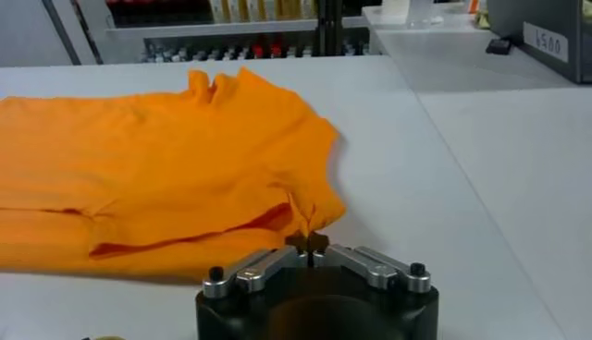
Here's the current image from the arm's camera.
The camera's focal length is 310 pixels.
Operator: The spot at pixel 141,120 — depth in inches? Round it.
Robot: 16
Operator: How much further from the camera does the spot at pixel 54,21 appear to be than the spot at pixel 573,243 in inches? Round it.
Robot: 62
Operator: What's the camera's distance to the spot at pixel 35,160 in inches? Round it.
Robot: 14
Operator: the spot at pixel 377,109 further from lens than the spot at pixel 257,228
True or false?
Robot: true
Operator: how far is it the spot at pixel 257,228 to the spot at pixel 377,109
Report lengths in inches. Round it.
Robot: 10
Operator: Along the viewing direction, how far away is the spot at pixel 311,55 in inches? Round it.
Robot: 53
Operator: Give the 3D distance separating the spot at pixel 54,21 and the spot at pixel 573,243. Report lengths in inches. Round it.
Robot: 98
